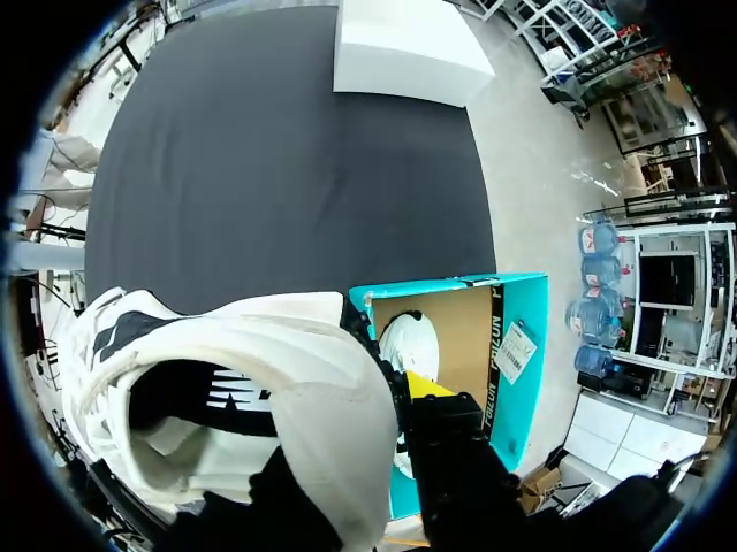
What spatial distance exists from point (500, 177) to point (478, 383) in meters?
1.451

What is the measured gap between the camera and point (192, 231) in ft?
1.035

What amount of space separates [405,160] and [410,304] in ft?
0.880

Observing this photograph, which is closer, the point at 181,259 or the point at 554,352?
the point at 181,259

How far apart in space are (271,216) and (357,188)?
0.154m

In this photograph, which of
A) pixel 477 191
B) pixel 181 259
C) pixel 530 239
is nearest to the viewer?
pixel 181 259

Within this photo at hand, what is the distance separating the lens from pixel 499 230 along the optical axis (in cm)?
140.5

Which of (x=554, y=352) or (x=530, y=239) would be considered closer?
(x=530, y=239)

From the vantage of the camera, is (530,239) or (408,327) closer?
(408,327)

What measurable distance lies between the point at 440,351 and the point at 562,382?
220.2 centimetres

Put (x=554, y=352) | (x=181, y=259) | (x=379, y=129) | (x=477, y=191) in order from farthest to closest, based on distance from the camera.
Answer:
1. (x=554, y=352)
2. (x=477, y=191)
3. (x=379, y=129)
4. (x=181, y=259)

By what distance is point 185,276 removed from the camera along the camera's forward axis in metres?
0.315

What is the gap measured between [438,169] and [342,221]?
0.712 feet

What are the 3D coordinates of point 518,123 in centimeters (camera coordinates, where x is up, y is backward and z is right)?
(135.2, -148.8, 112.3)

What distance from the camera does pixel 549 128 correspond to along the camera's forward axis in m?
1.624

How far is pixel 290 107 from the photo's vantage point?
350 mm

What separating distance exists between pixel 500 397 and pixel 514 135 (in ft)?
6.309

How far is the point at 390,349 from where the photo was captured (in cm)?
35.6

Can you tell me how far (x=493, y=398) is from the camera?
453mm

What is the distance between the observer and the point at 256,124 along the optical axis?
33.5 cm

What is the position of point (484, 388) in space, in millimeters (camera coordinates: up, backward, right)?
(-235, -473, 220)

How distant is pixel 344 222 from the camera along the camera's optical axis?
1.276 ft

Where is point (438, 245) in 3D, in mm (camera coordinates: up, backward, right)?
(69, -435, 96)
